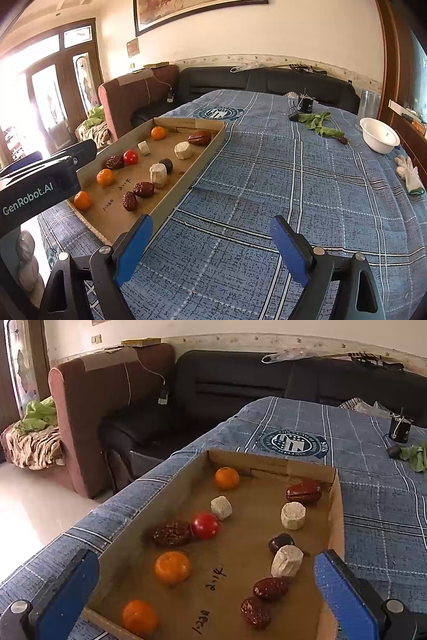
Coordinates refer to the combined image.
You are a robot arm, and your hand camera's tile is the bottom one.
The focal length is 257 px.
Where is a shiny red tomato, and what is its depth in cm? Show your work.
Pixel: (205, 525)
Edges: (191, 528), (219, 522)
Apparent span = sqrt((219 - 191)**2 + (528 - 522)**2) = 29 px
Actual span ~ 3.0 cm
Depth = focal length * actual span / apparent span = 257 * 3.0 / 29 = 26.6 cm
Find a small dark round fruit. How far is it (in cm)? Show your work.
Pixel: (281, 541)
Edges: (268, 548), (291, 536)
Apparent span = sqrt((291 - 268)**2 + (548 - 536)**2) = 26 px
Actual span ~ 2.6 cm
Depth = focal length * actual span / apparent span = 257 * 2.6 / 26 = 25.7 cm
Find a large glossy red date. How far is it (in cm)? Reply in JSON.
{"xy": [304, 492], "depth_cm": 31.5}
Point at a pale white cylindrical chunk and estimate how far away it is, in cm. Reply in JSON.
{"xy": [287, 561], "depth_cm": 20.9}
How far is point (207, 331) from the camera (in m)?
1.679
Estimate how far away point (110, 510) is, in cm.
31.7
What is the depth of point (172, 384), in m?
1.708
